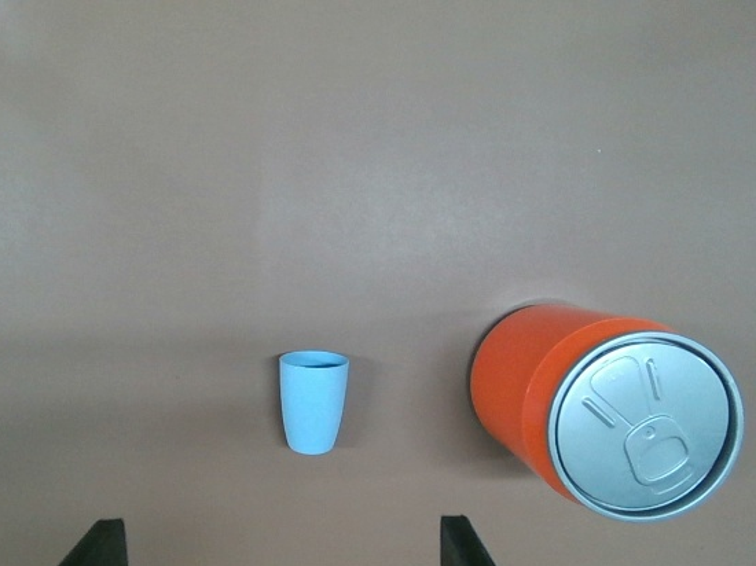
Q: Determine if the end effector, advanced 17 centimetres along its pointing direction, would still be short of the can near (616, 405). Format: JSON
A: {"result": true}
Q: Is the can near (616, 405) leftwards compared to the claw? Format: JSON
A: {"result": false}
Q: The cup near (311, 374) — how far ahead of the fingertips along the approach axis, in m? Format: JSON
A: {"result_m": 0.407}
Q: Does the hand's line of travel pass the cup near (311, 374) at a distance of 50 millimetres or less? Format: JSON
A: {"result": true}
